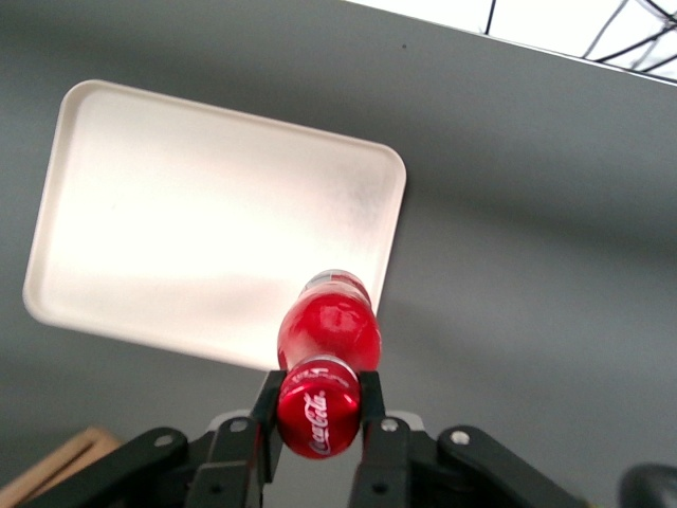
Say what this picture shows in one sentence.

A black gripper holds a red Coca-Cola bottle by its cap end, next to a pale rectangular tray on a gray surface.

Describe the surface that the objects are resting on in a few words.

A plain gray surface

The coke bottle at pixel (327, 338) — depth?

About 6.2 in.

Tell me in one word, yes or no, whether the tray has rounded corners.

Yes

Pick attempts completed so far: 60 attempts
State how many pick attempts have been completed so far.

60 attempts

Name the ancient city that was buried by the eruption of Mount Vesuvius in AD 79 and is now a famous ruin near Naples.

Pompeii

